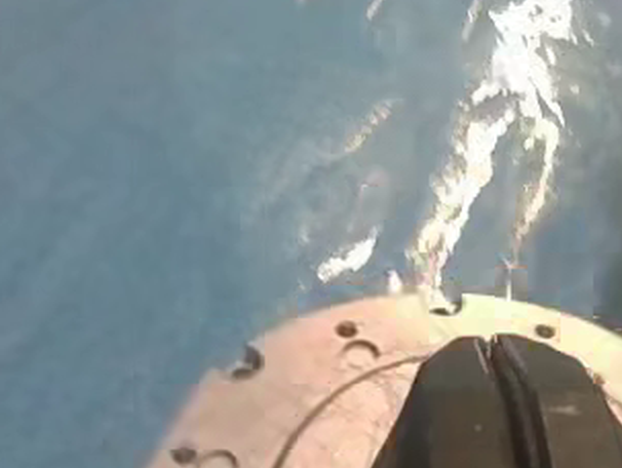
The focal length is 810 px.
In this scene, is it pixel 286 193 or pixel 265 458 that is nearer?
pixel 265 458

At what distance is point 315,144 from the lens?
22.5cm

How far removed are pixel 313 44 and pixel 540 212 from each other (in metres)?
0.096

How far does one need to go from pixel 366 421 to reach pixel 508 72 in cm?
18.3

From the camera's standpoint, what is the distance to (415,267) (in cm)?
19.3

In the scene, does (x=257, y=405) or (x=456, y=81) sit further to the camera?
(x=456, y=81)

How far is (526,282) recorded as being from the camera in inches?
7.61

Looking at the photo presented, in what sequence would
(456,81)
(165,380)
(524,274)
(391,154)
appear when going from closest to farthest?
(165,380), (524,274), (391,154), (456,81)

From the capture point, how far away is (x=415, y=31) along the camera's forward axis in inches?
10.89

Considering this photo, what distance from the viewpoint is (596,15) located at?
11.85 inches

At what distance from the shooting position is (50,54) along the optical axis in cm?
24.6

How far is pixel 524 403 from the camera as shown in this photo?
0.251 ft

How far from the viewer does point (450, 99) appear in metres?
0.248

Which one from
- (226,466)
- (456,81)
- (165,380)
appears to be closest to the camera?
(226,466)

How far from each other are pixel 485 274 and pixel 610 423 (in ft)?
0.401

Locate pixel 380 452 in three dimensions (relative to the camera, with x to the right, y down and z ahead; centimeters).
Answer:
(0.7, 2.2, 8.2)

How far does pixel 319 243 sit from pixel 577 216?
0.237 ft

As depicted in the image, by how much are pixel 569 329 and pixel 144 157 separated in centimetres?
12.8

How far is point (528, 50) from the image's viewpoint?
276mm

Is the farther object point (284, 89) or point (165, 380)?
point (284, 89)

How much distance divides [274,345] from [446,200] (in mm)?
104

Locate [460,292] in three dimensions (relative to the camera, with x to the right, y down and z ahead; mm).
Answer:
(36, 14, 189)

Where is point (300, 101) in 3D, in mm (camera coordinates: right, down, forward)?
(-2, -38, 240)
